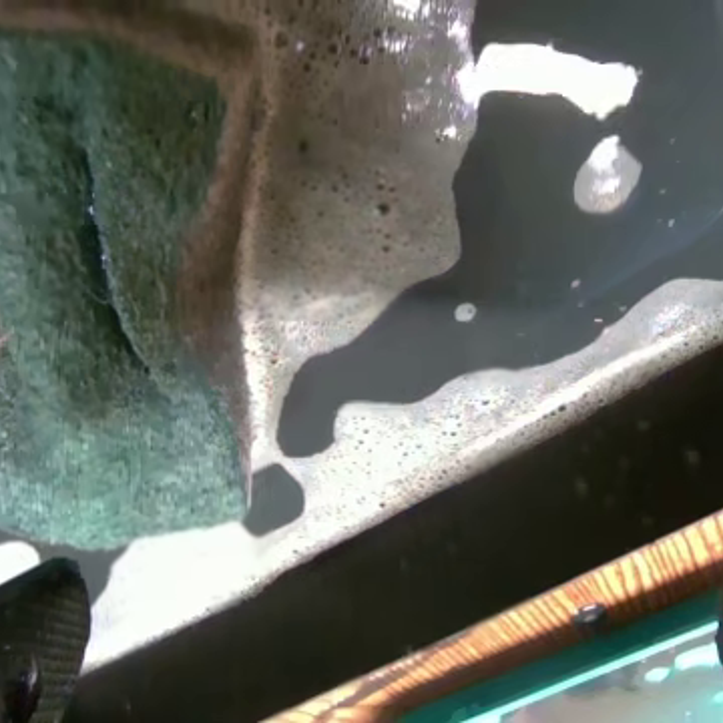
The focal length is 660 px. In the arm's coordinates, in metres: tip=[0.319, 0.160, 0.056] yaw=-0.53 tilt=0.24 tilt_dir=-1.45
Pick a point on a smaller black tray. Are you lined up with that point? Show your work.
Smaller black tray: pixel (643, 382)
Where the gripper would land: (359, 355)
Offset right in the image ≈ 0.067 m
Offset up in the image ≈ -0.012 m
Image right, in the arm's axes = (cos(yaw), sin(yaw)) = (cos(-0.53), sin(-0.53)) = (0.863, -0.506)
Image up, in the arm's axes = (-sin(yaw), cos(yaw)) = (0.506, 0.863)
Move = offset right * image right + offset up * image up = 0.067 * (0.863, -0.506) + (-0.012) * (0.506, 0.863) = (0.052, -0.044) m
Goal = tip + move = (0.319, 0.160) + (0.052, -0.044) = (0.371, 0.116) m
Length of the move = sqrt(0.052^2 + (-0.044)^2) = 0.068 m
Lined up (within 0.02 m)? 0.068 >= 0.02, so no
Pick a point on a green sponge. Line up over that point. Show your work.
Green sponge: pixel (91, 282)
Where the gripper would land: (359, 355)
Offset right in the image ≈ -0.040 m
Offset up in the image ≈ 0.037 m
Image right, in the arm's axes = (cos(yaw), sin(yaw)) = (cos(-0.53), sin(-0.53)) = (0.863, -0.506)
Image up, in the arm's axes = (-sin(yaw), cos(yaw)) = (0.506, 0.863)
Move = offset right * image right + offset up * image up = -0.040 * (0.863, -0.506) + 0.037 * (0.506, 0.863) = (-0.016, 0.052) m
Goal = tip + move = (0.319, 0.160) + (-0.016, 0.052) = (0.303, 0.212) m
Length of the move = sqrt((-0.016)^2 + 0.052^2) = 0.054 m
Lined up to begin with (within 0.02 m)? 0.054 >= 0.02, so no
